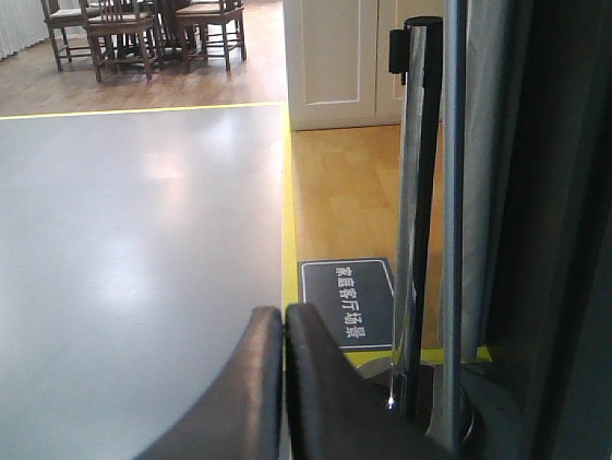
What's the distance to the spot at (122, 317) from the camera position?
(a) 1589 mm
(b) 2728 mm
(a) 1589 mm
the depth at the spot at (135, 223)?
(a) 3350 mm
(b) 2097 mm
(b) 2097 mm
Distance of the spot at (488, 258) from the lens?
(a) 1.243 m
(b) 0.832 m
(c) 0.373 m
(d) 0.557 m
(a) 1.243 m
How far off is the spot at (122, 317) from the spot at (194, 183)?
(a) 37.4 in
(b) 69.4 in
(a) 37.4 in
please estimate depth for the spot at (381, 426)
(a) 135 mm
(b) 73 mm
(b) 73 mm
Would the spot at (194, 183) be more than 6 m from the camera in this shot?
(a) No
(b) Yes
(a) No
